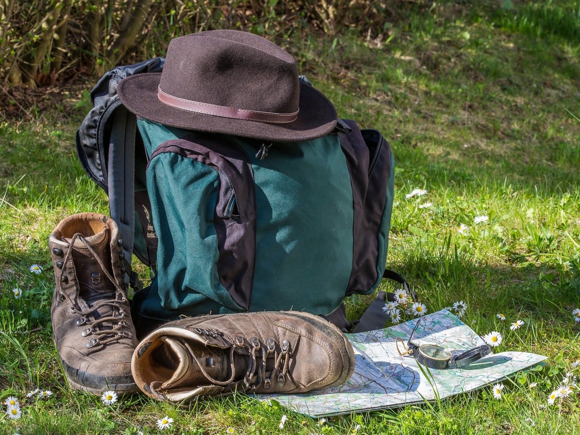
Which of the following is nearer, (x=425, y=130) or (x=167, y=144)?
(x=167, y=144)

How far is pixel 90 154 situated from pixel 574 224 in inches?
103

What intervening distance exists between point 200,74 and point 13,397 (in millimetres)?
1228

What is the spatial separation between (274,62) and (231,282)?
786 millimetres

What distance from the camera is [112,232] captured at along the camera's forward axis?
7.26ft

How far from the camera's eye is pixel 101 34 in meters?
4.68

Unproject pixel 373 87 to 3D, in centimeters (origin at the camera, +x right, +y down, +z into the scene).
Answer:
(77, -121, 562)

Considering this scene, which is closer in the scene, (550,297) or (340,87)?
(550,297)

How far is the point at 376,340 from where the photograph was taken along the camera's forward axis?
7.80ft

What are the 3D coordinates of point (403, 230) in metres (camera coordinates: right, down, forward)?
(0.65, 0.07, 3.46)

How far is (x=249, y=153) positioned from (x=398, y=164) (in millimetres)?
2486

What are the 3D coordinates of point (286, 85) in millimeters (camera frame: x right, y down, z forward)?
(-14, -469, 2141)

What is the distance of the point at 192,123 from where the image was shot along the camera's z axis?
79.1 inches

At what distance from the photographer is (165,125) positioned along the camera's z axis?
6.69 ft

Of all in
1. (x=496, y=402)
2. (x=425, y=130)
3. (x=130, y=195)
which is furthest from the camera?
(x=425, y=130)

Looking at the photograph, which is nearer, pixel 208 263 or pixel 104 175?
pixel 208 263

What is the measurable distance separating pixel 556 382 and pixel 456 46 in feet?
16.6

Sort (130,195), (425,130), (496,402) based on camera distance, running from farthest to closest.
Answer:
1. (425,130)
2. (130,195)
3. (496,402)

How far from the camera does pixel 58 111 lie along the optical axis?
4.50 meters

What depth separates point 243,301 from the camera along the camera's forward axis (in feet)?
7.03

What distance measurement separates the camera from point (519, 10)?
7.12 m

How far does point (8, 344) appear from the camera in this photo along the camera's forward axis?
7.18 ft

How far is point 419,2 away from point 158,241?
5.55 metres
